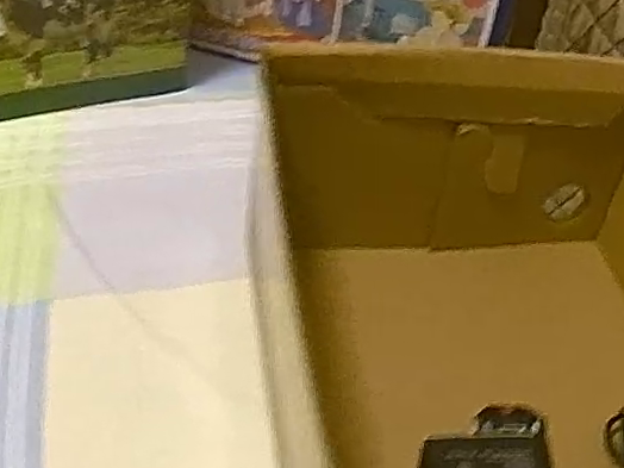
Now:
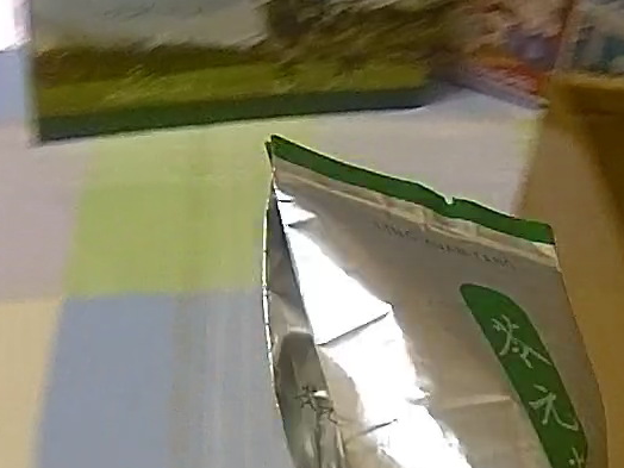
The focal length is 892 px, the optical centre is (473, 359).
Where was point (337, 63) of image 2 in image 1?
[87, 51]
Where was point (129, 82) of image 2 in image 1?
out of view
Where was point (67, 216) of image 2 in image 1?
out of view
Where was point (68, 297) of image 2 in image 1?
out of view
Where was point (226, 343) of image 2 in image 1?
out of view
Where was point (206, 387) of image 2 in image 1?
out of view
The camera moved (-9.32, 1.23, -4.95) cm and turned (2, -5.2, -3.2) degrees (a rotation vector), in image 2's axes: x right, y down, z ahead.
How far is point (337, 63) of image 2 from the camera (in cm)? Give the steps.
In image 1: (87, 51)
Lens distortion: too large to triangulate
Estimated depth ≈ 56.7 cm
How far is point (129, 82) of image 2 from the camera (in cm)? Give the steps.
In image 1: out of view, so can't triangulate
Estimated depth ≈ 51.4 cm
